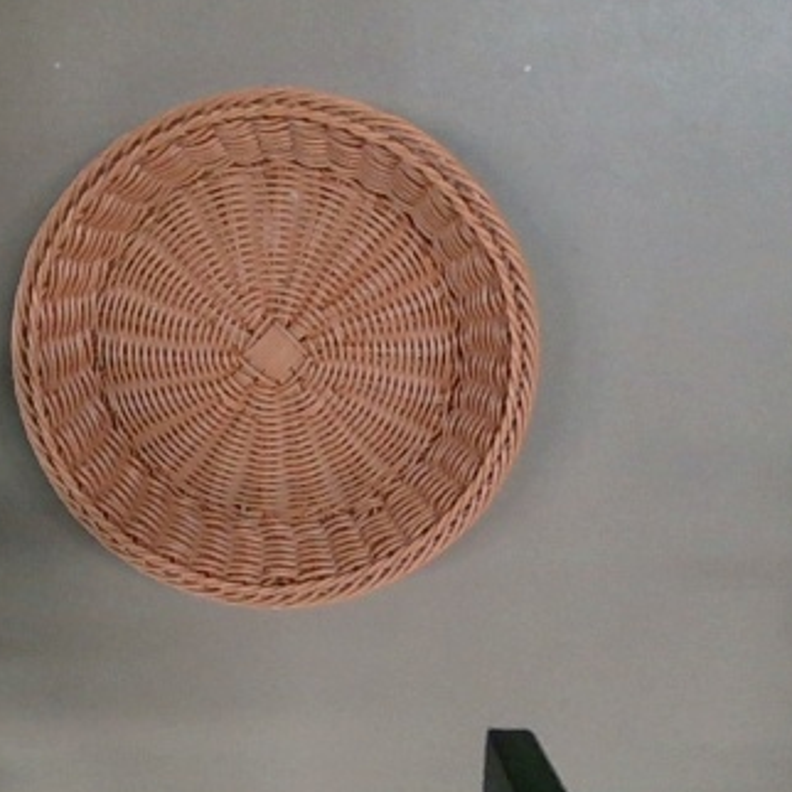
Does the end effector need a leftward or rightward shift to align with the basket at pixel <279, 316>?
Right.
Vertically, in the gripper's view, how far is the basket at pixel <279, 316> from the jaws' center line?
Up: 5.7 cm.
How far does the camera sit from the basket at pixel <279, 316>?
Approximately 56.3 cm.
